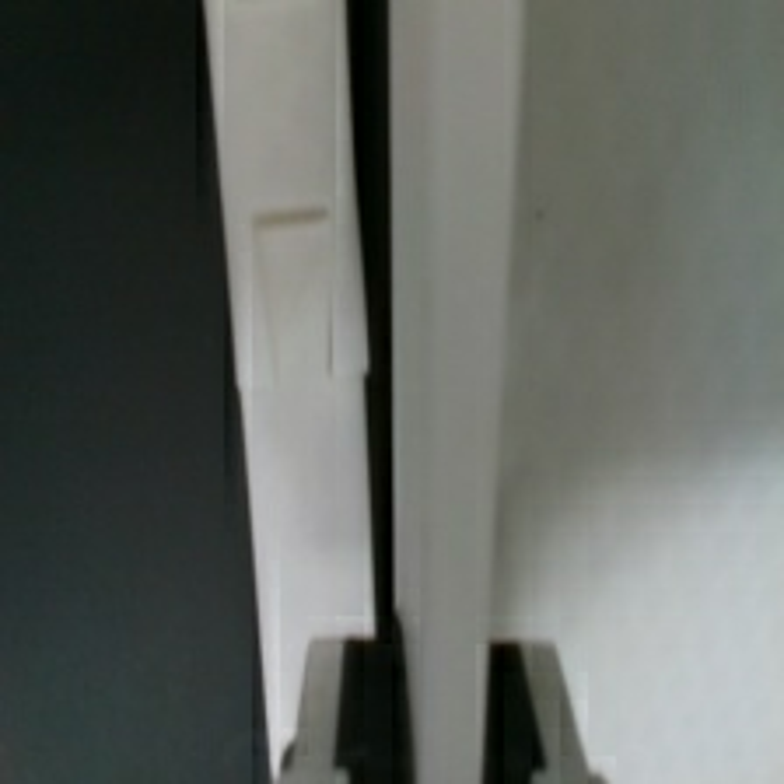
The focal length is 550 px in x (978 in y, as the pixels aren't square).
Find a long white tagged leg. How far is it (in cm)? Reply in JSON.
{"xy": [278, 68], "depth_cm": 8.5}
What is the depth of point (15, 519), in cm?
12.2
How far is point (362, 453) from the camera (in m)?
0.096
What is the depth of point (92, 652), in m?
0.128
